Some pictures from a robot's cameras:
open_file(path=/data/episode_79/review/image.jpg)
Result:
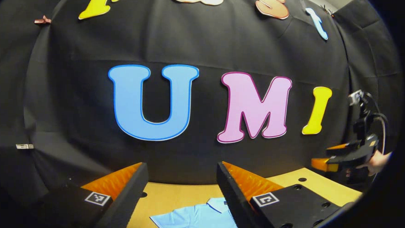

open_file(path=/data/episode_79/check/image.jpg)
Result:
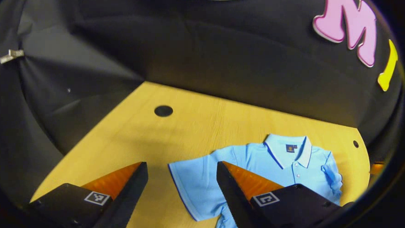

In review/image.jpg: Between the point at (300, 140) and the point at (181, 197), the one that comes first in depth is the point at (181, 197).
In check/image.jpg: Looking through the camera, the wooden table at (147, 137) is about 34.6 cm away.
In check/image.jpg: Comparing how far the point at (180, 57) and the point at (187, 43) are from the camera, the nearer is the point at (187, 43).
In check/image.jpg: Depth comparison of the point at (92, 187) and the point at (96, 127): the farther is the point at (96, 127).
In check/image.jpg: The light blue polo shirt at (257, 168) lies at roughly 30.6 cm from the camera.
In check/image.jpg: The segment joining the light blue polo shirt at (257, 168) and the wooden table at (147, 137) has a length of 27.7 cm.
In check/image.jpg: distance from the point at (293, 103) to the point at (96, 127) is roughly 62.1 cm
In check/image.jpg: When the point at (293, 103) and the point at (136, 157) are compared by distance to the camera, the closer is the point at (136, 157).
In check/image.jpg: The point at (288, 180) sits 27.8 cm from the camera.
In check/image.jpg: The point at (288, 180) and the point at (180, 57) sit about 45.5 cm from each other.
